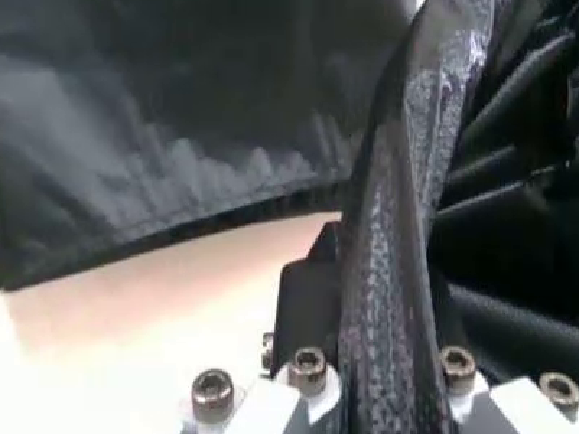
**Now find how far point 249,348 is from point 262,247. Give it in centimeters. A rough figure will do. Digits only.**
6

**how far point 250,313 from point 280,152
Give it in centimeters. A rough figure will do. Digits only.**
11

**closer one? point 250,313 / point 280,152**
point 280,152

